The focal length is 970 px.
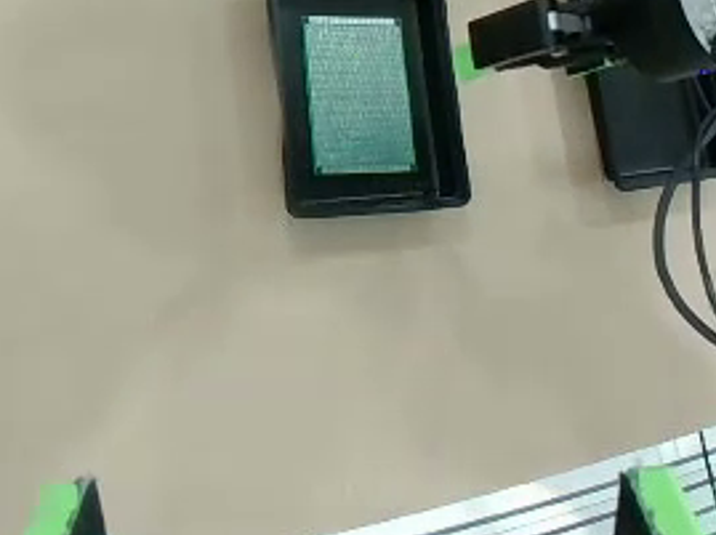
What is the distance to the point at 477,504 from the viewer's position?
0.856 meters

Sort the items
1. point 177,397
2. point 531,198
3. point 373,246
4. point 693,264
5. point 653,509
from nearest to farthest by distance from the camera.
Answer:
point 653,509
point 177,397
point 373,246
point 531,198
point 693,264

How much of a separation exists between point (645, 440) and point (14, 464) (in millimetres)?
491

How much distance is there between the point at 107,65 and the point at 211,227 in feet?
0.439

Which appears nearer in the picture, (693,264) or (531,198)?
(531,198)

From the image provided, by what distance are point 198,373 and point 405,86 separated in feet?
0.864

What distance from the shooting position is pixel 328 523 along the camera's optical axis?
26.10 inches

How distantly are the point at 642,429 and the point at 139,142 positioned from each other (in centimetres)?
45.9

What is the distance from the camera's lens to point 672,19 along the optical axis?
0.446 meters

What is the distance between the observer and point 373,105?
703mm

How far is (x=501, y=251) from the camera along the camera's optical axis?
731 mm

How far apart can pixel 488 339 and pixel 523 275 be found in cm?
5.8

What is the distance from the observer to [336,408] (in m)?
0.674

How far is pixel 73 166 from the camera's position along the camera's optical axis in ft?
2.042

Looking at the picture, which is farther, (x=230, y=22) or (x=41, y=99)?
(x=230, y=22)

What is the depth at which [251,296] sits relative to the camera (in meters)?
0.660

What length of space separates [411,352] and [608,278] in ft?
0.608

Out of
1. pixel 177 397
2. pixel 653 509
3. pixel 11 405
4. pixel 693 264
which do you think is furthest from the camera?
pixel 693 264

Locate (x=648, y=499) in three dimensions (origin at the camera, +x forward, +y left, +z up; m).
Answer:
(0.130, -0.041, -0.033)

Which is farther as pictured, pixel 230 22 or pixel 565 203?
pixel 565 203

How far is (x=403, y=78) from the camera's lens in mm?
712

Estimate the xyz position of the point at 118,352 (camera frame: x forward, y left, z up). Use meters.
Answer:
(0.623, 0.159, -0.058)

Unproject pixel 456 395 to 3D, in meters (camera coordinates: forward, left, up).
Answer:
(0.707, -0.073, -0.095)
